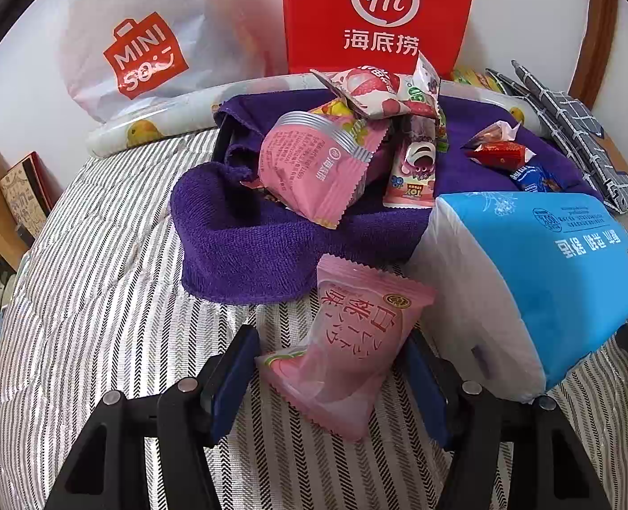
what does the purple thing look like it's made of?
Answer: It looks like soft terry towel fabric.
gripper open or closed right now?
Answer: The gripper is open, with its two fingers spread apart on either side of a pink packet.
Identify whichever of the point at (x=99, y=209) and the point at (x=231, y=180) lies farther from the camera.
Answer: The point at (x=99, y=209) is further.
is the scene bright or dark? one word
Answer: Bright
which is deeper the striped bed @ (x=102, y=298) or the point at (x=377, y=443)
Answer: The striped bed @ (x=102, y=298) is the more distant one.
